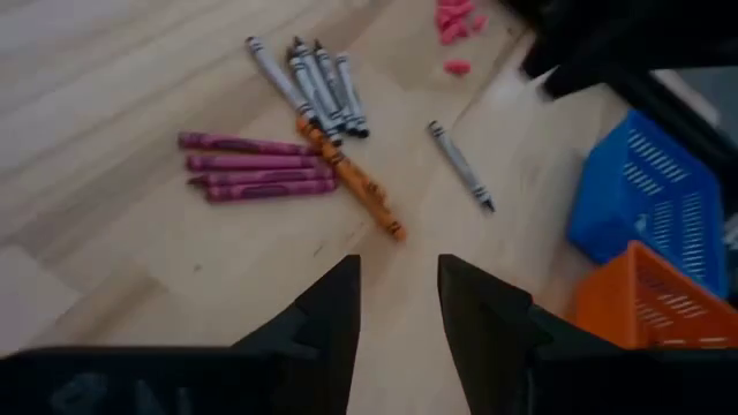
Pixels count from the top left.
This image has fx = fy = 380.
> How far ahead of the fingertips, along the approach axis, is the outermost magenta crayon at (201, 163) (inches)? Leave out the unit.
4.7
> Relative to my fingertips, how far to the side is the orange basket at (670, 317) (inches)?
9.1 right
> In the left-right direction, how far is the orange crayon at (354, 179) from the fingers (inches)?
0.9 left
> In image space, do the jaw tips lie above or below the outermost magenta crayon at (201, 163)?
below
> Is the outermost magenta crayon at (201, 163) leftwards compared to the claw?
yes
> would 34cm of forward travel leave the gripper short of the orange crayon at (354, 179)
no
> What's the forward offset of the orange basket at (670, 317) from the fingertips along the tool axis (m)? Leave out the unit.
0.156
